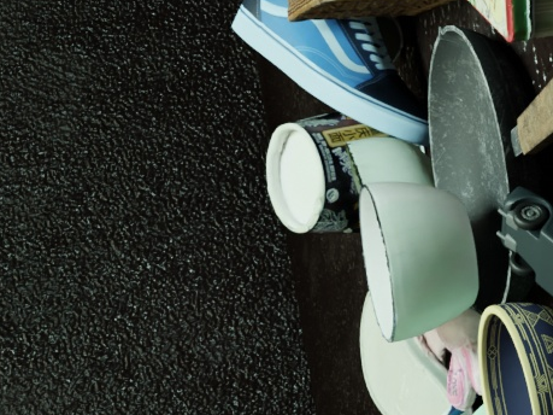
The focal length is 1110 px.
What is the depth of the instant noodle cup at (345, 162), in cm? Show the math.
Endpoints: (266, 176), (433, 176)
True size ≈ 16.0 cm
Size in the image = 433 - 266 = 167 px
Distance from the camera = focal length × true size / size in the image = 1110 × 16.0 / 167 = 106.3 cm
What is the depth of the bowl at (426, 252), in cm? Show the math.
Endpoints: (404, 182), (404, 340)
True size ≈ 11.2 cm
Size in the image = 340 - 182 = 158 px
Distance from the camera = focal length × true size / size in the image = 1110 × 11.2 / 158 = 78.7 cm
